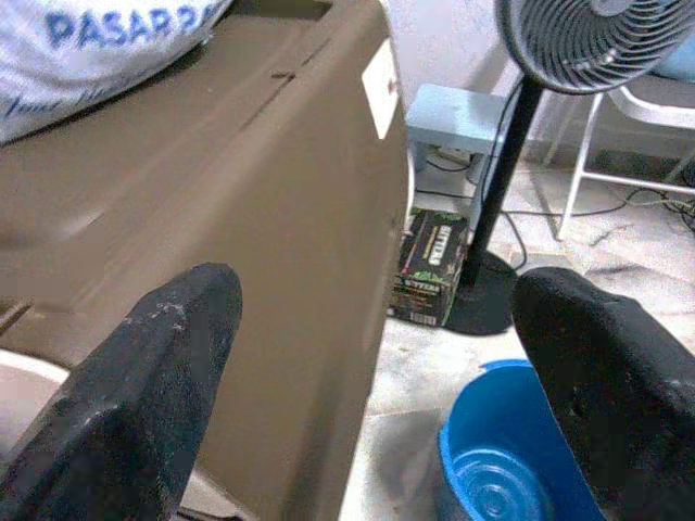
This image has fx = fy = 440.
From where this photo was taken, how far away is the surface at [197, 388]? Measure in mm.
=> Somewhere near 75 mm.
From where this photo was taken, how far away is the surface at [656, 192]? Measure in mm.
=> Somewhere near 1384 mm.
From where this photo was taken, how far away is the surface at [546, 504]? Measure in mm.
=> Somewhere near 724 mm.
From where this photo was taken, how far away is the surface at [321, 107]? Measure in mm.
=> Somewhere near 245 mm.
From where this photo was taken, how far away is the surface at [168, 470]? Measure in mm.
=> Somewhere near 66 mm.
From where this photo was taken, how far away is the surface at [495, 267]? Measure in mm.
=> Somewhere near 1106 mm.
